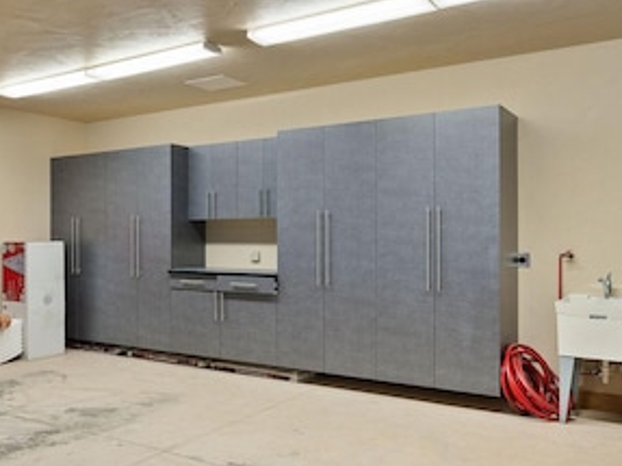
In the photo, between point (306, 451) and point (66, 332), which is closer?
point (306, 451)

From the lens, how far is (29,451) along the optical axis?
3511mm

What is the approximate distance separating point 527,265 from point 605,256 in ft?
1.71

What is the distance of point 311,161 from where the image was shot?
5894 millimetres

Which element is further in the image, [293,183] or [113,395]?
[293,183]

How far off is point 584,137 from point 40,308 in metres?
5.21

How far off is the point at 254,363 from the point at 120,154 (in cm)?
269

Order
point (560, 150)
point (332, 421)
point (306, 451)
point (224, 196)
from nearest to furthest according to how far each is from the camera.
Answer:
point (306, 451) < point (332, 421) < point (560, 150) < point (224, 196)

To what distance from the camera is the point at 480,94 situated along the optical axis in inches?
227

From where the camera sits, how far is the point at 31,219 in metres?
6.99

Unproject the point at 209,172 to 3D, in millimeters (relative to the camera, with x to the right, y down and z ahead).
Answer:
(-1084, -630, 6649)

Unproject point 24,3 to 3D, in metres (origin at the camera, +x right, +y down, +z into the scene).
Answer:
(-1.76, -1.43, 3.72)

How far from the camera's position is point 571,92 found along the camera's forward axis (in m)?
5.46

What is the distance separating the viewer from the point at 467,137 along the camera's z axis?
528 centimetres

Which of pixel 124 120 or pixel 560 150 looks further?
pixel 124 120

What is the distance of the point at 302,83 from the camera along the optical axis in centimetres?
626

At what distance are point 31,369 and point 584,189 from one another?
4.98 m

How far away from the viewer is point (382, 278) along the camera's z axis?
5.54 meters

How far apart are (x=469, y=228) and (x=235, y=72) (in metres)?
2.33

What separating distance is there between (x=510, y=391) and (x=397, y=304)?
101 cm

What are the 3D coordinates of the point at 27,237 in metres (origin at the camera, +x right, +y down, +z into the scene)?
(-3.27, 0.05, 6.95)

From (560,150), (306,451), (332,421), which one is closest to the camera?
(306,451)

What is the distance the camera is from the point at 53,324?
261 inches
